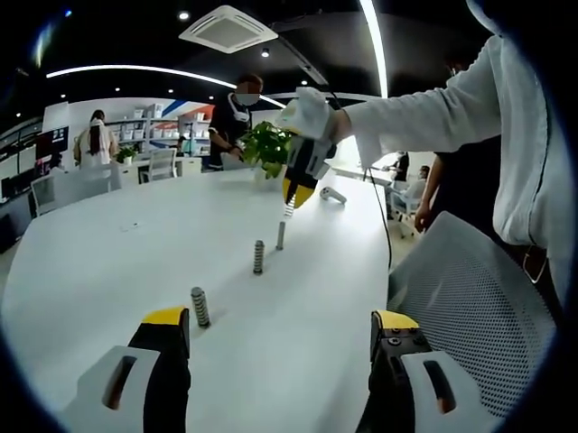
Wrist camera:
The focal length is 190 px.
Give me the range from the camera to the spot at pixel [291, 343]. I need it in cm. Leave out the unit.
19.0

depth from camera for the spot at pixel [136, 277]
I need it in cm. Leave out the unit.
23.8

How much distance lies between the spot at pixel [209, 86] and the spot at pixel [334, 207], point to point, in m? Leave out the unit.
5.382

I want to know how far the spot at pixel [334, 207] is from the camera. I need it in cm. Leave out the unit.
75.3

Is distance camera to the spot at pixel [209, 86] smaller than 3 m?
no

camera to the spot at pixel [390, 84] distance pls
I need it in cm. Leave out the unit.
292.3

